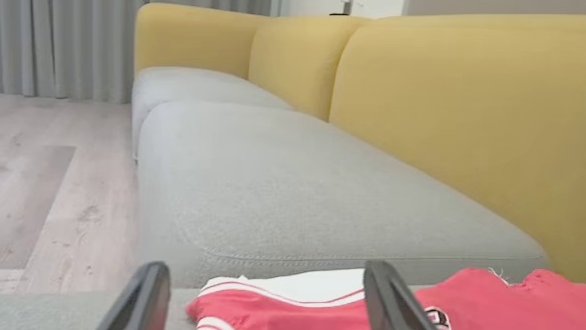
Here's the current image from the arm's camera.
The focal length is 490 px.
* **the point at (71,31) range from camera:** 320 cm
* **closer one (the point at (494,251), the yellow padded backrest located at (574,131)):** The point at (494,251)
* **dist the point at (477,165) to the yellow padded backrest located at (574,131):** 20 cm
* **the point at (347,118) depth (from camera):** 153 cm
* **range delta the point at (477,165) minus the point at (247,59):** -177 cm
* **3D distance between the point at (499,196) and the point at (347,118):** 71 cm
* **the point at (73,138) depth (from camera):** 226 cm
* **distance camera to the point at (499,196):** 88 cm
